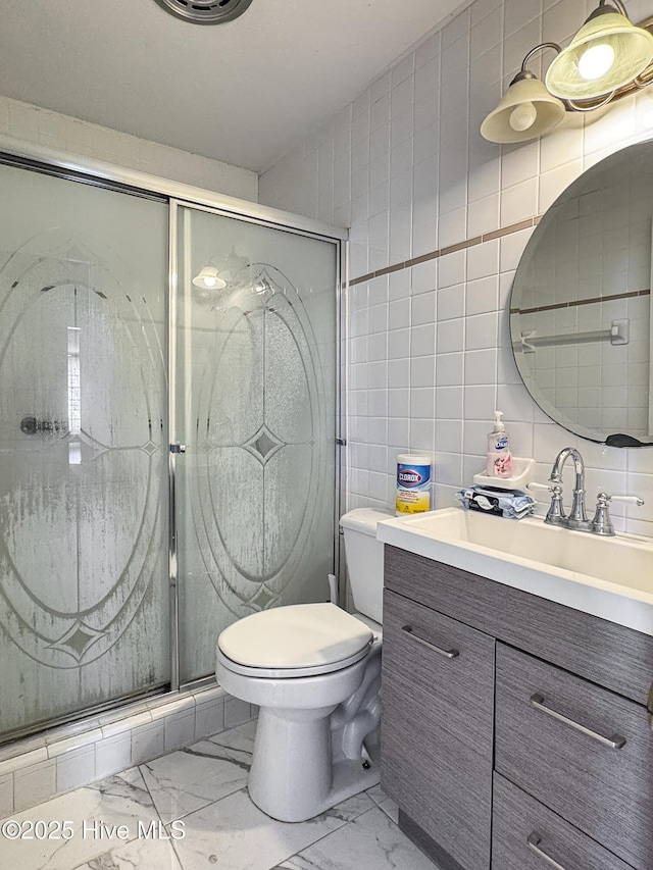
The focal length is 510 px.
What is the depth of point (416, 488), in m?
1.685
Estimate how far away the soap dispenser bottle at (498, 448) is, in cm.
145.1
